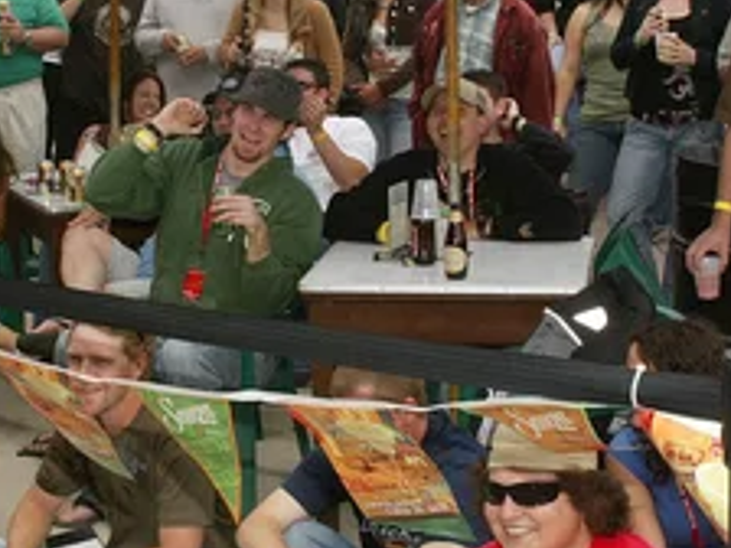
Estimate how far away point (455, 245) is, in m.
5.832
